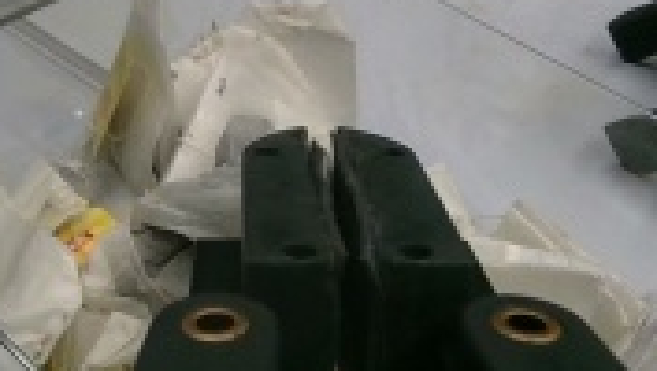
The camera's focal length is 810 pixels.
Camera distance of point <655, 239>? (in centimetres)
21.0 centimetres

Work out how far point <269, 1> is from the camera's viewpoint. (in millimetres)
240 millimetres

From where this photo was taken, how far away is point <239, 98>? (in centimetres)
21.2 centimetres

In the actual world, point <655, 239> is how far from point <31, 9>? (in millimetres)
158 millimetres

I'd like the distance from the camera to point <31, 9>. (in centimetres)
16.2 centimetres

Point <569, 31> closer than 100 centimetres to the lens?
Yes

